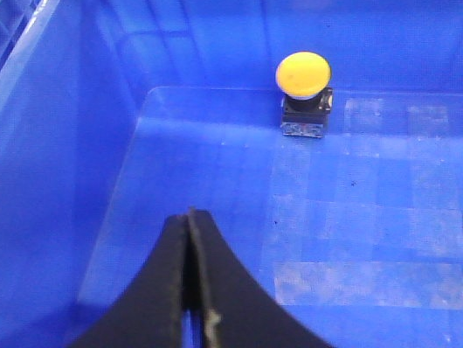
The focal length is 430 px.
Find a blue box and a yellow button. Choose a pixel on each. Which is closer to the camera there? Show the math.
Blue box: pixel (129, 112), depth ≈ 39.7 cm
Yellow button: pixel (304, 72), depth ≈ 30.4 cm
Depths: 30.4 < 39.7
Answer: yellow button
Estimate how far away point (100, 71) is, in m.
0.344
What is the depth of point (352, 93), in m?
0.366
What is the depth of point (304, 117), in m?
0.336
